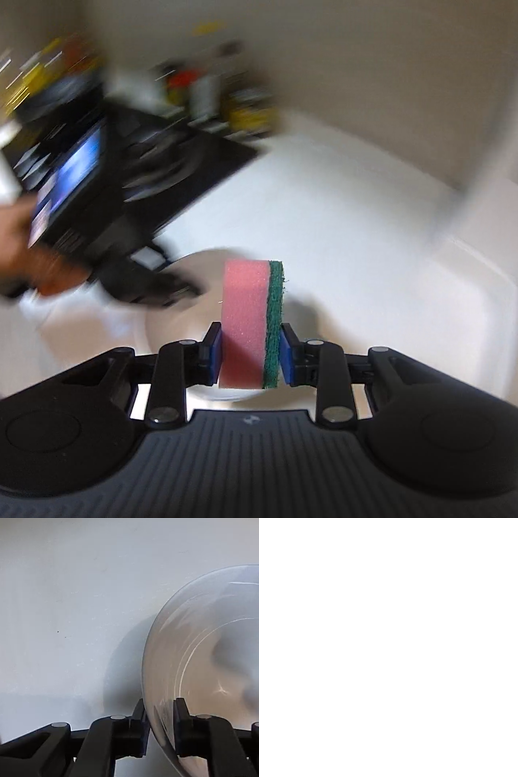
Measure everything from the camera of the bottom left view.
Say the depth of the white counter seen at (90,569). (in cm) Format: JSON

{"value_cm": 22.8}

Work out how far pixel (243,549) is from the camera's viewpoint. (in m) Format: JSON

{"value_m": 0.232}

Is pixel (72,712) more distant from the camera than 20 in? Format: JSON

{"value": false}

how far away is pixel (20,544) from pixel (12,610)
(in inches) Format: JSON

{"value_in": 4.6}

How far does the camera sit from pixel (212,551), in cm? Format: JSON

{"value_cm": 23.1}

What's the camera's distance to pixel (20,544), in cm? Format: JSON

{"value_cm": 26.6}

